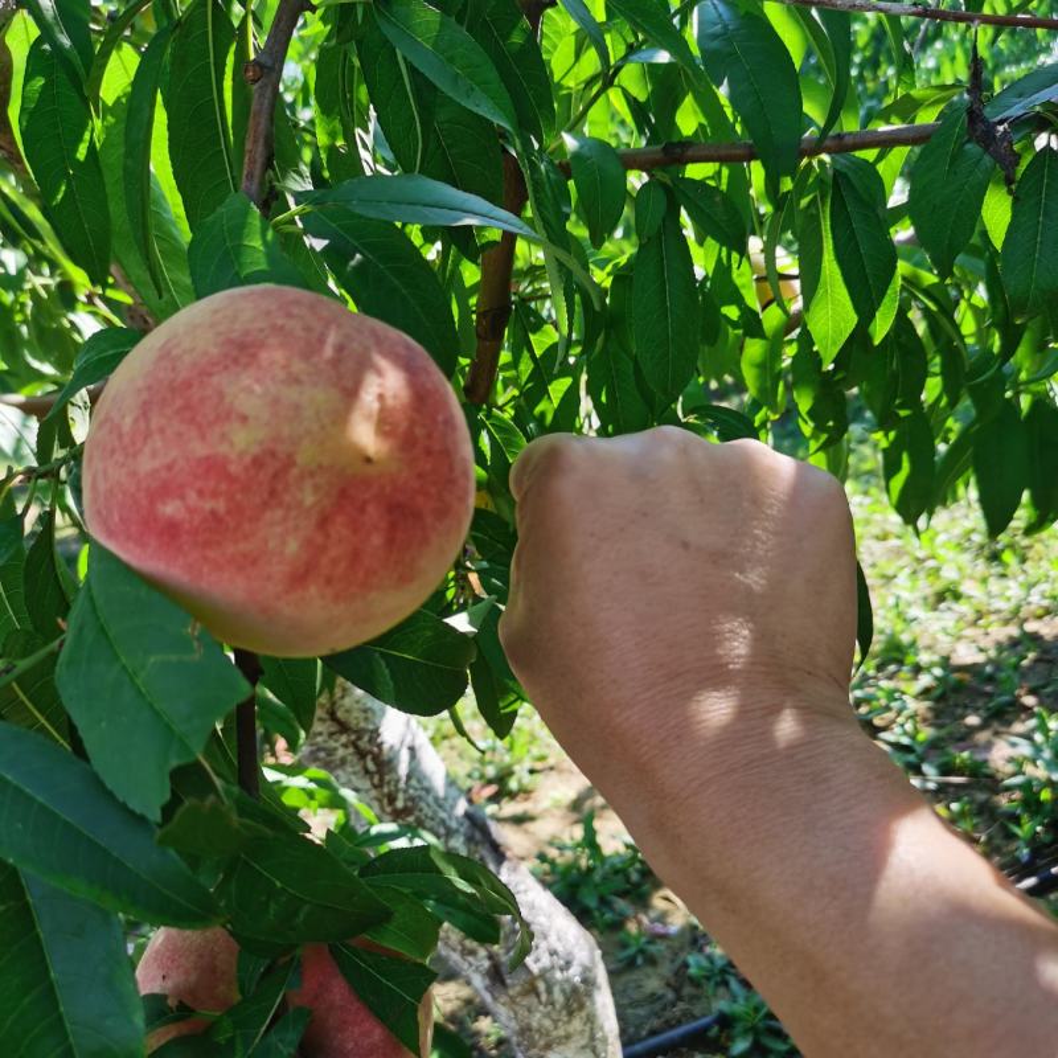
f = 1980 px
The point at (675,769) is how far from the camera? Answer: It's about 22.7 inches away.
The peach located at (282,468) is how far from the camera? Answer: It's about 18.7 inches away.
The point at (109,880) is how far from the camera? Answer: It's about 18.4 inches away.
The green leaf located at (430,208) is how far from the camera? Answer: It's about 20.9 inches away.
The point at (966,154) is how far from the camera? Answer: It's about 27.8 inches away.
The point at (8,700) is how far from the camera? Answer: It's about 21.1 inches away.
